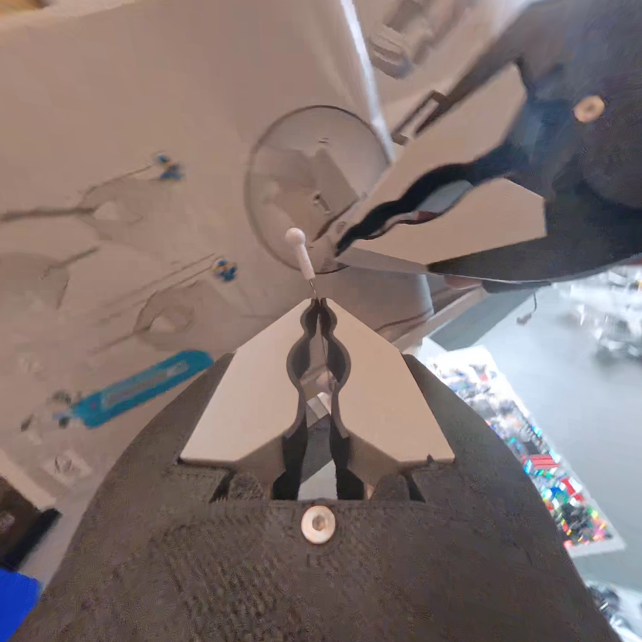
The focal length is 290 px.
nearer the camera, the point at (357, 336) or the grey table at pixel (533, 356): The point at (357, 336).
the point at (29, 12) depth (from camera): 10.6 cm.
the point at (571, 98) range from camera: 8.8 cm.
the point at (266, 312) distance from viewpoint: 16.2 cm.
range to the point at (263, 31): 13.4 cm.
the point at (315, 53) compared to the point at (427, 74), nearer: The point at (315, 53).
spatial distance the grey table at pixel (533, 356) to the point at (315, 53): 36.9 cm.
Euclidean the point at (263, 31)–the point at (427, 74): 9.6 cm.
